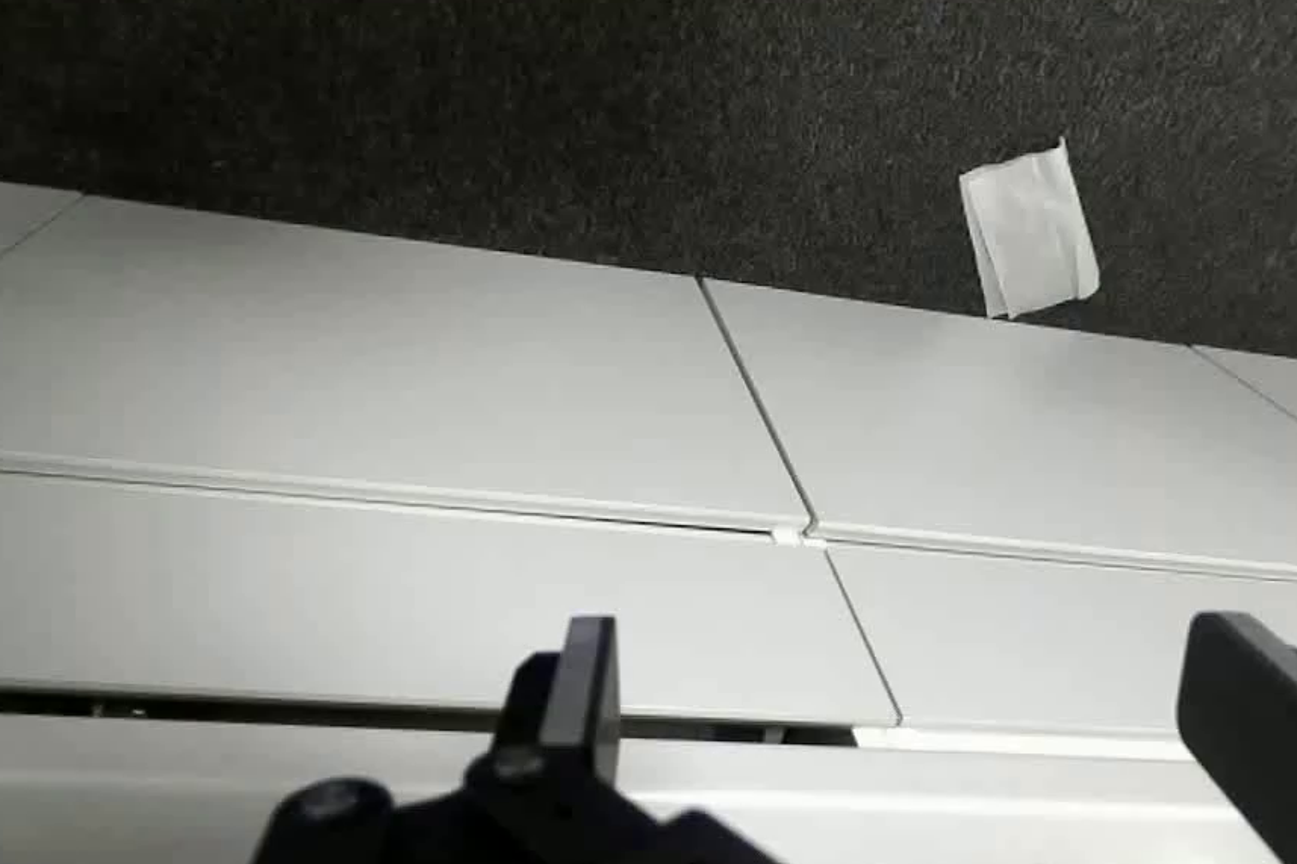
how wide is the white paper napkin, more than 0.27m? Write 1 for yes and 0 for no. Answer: 0
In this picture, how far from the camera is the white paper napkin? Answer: 1.212m
